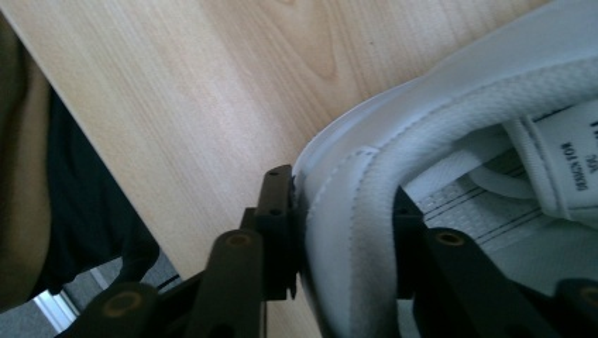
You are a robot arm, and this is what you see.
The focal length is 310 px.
| farther target (pixel column 196, row 188, pixel column 381, row 276) | pixel column 196, row 188 |
| farther target (pixel column 198, row 55, pixel column 58, row 266) | pixel column 58, row 266 |
| spatial distance pixel column 148, row 162 to pixel column 196, row 188 | 27 mm |
| range to pixel column 58, row 88 | 146 mm |
| pixel column 86, row 103 distance to camera | 147 mm |
| camera-to-pixel column 148, row 162 distance | 151 mm |
